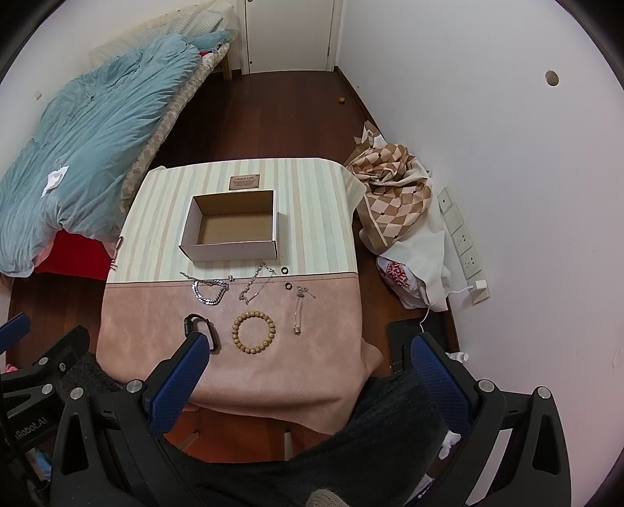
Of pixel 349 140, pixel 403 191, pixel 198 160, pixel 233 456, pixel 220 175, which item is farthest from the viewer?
pixel 349 140

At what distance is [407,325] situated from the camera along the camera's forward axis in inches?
33.39

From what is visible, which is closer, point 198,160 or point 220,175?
point 220,175

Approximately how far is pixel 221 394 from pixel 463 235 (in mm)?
853

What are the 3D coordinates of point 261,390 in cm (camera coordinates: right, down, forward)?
(-8.5, 21.3, 36.5)

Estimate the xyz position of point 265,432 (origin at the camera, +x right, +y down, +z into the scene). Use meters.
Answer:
(-0.159, 0.580, 0.677)

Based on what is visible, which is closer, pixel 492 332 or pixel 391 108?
pixel 492 332

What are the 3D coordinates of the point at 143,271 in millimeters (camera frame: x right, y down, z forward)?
(-369, 15, 440)

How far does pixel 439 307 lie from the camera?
0.750 meters

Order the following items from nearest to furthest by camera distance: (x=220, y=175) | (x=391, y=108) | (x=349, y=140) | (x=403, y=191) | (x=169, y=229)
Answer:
(x=169, y=229) < (x=220, y=175) < (x=403, y=191) < (x=391, y=108) < (x=349, y=140)

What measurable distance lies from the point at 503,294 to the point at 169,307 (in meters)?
0.869

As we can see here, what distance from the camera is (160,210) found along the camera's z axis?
509 millimetres

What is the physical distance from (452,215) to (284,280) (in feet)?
2.283

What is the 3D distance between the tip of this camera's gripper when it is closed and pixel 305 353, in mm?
294

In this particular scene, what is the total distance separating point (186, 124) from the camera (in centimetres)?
137.4

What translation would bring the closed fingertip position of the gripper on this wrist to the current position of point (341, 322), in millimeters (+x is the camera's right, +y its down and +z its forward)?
(55, 67, 297)

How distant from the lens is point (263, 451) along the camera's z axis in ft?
2.115

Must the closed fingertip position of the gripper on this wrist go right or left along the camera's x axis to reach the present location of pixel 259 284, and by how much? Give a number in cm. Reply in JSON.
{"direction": "left", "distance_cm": 9.8}

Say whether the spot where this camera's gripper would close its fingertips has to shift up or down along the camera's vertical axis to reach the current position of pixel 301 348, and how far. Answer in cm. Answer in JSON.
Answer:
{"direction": "down", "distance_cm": 10.9}

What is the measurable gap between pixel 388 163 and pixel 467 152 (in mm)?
326

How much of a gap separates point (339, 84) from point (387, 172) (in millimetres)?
1570

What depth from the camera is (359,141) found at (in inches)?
40.71

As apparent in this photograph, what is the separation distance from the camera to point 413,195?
822 millimetres

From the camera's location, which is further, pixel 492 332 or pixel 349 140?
pixel 349 140

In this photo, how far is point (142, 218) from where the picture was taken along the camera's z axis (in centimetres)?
49.6

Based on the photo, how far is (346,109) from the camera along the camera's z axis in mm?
1519

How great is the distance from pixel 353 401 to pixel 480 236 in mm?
641
